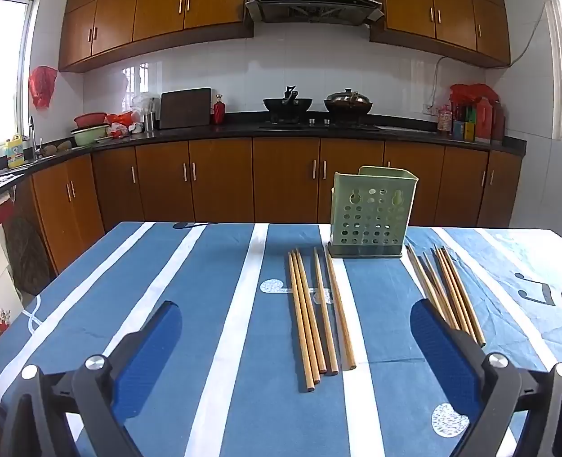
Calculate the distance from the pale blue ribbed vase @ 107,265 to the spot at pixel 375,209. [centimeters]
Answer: Can't see any pale blue ribbed vase
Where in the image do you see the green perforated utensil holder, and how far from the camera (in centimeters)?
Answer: 369,211, 42.4 centimeters
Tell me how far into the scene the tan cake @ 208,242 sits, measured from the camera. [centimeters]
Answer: Not visible
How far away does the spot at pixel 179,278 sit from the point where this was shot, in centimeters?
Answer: ~40.0 centimeters
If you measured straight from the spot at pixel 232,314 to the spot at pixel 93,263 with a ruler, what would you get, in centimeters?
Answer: ~30.6 centimeters
